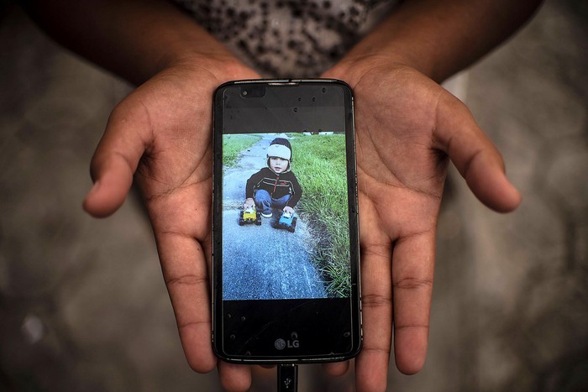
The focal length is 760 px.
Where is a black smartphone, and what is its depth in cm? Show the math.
Pixel: (286, 222)
Endpoints: (283, 81), (288, 361)
Size in pixels = sqrt((288 - 283)^2 + (361 - 81)^2) = 280 px
Actual size ≈ 14.5 cm
Depth = focal length * actual size / size in pixels = 760 * 14.5 / 280 = 39.4 cm
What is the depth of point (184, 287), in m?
0.38
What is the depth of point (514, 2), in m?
0.46
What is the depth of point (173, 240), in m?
0.38
